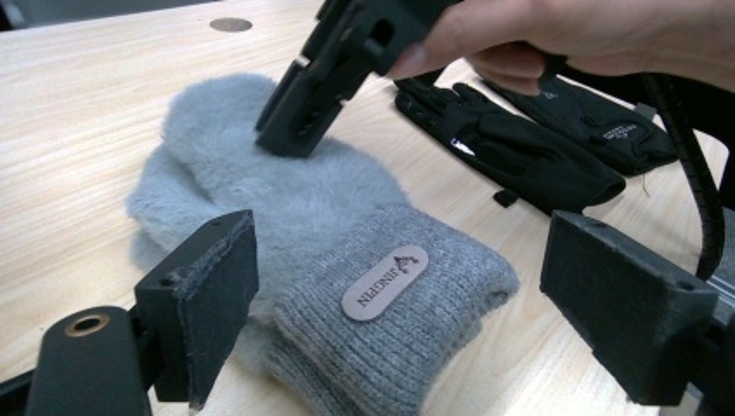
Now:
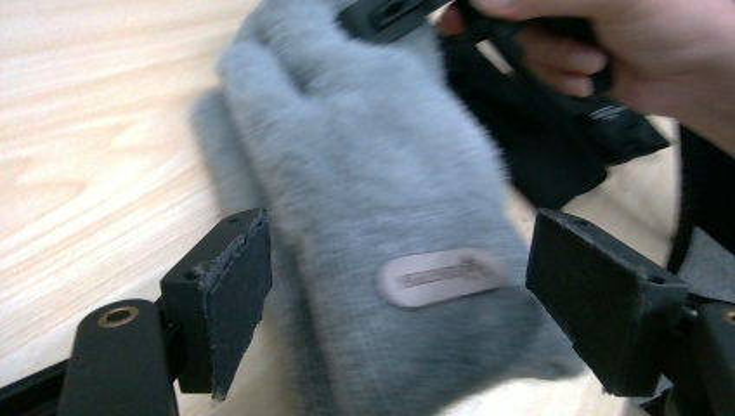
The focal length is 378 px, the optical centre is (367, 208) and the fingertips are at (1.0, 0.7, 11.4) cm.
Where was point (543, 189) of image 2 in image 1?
[559, 204]
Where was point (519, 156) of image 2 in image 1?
[533, 179]
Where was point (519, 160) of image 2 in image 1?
[533, 182]
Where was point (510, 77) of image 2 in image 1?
[519, 117]
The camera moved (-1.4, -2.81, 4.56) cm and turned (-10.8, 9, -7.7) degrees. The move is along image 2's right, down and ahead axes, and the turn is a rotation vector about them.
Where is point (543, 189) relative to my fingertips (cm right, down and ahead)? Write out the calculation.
Match in image 1: (559, 204)
Lens distortion: small
Corrected for the turn = (559, 204) rotated by (10.8, -9, 7.7) degrees = (495, 155)
Disparity in x = 495 − 543 = -48 px
Pixels from centre = 495 − 367 = 128 px
Depth = (focal length × move right − pixels from centre × move ahead) / disparity = (378 × (-1.4) − 128 × 4.56) / (-48) = (-529.2 − 583.68) / (-48) = -1112.88 / (-48) = 23.2 cm
Right of the camera = (x − centre x) × depth / focal length = (543 − 367) × 23.2 / 378 = 10.8 cm
Down from the camera = (y − centre y) × depth / focal length = (189 − 208) × 23.2 / 378 = -1.2 cm
From the fingertips = (right, down, depth) − fingertips = (10.8, -1.2, 23.2) − (1.0, 0.7, 11.4) = (9.8, -1.9, 11.8) cm
Would the fingertips close on that exact spot? no
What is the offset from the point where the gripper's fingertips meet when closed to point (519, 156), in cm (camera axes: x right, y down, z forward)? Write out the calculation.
Match in image 1: (533, 179)
Lens distortion: small
Corrected for the turn = (533, 179) rotated by (10.8, -9, 7.7) degrees = (477, 127)
Disparity in x = 477 − 519 = -42 px
Pixels from centre = 477 − 367 = 110 px
Depth = (focal length × move right − pixels from centre × move ahead) / disparity = (378 × (-1.4) − 110 × 4.56) / (-42) = (-529.2 − 501.6) / (-42) = -1030.8 / (-42) = 24.5 cm
Right of the camera = (x − centre x) × depth / focal length = (519 − 367) × 24.5 / 378 = 9.9 cm
Down from the camera = (y − centre y) × depth / focal length = (156 − 208) × 24.5 / 378 = -3.4 cm
From the fingertips = (right, down, depth) − fingertips = (9.9, -3.4, 24.5) − (1.0, 0.7, 11.4) = (8.9, -4.1, 13.1) cm
Would the fingertips close on that exact spot? no
